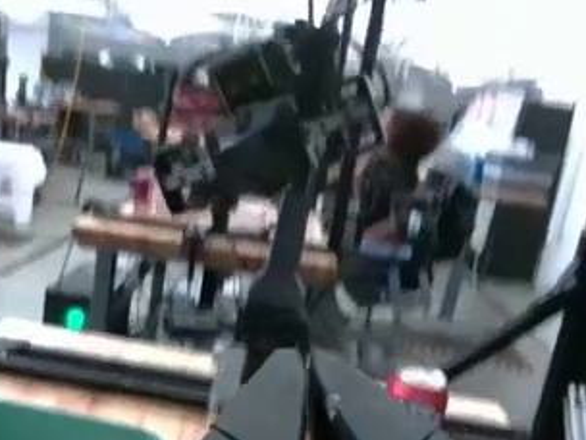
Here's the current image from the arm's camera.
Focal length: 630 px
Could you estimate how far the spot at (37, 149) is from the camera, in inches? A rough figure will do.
Approximately 208 inches.

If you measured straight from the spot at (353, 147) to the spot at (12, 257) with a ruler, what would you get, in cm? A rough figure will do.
Approximately 452 centimeters.

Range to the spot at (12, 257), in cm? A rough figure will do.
Approximately 447 centimeters.

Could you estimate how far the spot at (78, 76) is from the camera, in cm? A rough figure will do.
Approximately 523 centimeters.

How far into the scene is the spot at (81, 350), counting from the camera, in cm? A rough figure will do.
Approximately 85 centimeters.

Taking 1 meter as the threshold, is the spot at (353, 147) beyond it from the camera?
Nope.

